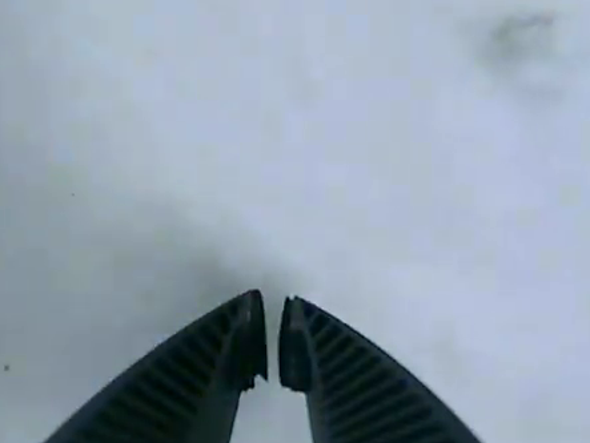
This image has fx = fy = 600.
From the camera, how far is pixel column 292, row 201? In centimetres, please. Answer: About 12.1 cm
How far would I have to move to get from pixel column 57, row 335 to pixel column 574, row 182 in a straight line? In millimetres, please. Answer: About 113 mm
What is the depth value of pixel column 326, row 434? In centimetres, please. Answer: About 9.1 cm
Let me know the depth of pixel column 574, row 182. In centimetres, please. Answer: About 12.0 cm
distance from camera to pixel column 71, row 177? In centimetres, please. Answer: About 11.9 cm
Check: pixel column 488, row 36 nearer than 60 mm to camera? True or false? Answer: False
